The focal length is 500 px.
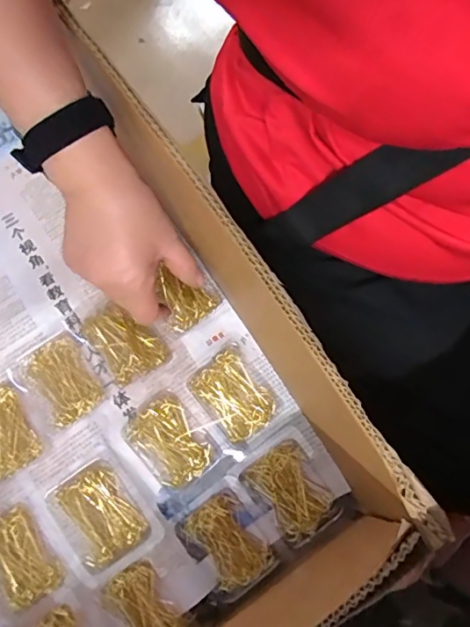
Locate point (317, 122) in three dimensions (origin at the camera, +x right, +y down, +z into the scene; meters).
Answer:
(0.053, -0.122, 0.322)

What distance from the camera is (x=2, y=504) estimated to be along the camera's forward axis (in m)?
0.421

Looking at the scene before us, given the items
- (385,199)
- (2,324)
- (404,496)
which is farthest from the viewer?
(2,324)

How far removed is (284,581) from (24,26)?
0.427 metres

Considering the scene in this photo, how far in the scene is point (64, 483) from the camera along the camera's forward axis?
406 mm

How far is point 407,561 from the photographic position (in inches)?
10.79

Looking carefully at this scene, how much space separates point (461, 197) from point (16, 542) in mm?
418

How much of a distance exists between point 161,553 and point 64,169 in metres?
0.315

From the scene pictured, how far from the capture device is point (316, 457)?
442mm

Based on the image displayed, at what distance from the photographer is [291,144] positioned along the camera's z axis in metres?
0.347

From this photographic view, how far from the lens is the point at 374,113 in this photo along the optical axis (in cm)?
22.5

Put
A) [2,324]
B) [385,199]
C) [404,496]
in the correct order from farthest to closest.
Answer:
[2,324]
[385,199]
[404,496]

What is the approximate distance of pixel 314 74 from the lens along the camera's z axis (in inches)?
8.79

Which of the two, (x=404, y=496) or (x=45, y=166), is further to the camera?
(x=45, y=166)

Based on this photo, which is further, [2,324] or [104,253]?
[2,324]

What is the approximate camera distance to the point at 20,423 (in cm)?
42.7

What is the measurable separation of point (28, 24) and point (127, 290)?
17.6 centimetres

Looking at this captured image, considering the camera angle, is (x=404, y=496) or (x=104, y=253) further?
(x=104, y=253)

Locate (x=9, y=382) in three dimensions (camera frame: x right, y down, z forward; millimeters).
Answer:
(-198, 60, 441)

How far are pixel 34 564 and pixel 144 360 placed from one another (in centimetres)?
18.3

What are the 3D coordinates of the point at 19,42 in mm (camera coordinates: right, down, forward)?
(-129, -162, 304)

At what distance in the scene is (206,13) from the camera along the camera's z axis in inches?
49.08

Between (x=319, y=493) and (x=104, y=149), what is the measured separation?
12.93 inches
